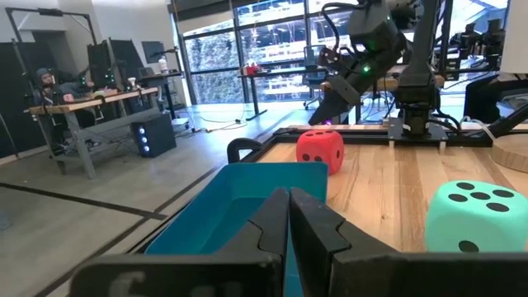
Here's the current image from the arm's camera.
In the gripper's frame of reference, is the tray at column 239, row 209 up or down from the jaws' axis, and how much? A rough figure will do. 8 inches down
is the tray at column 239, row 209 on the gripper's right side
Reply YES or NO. NO
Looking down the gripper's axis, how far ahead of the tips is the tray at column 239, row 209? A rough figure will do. About 12 inches
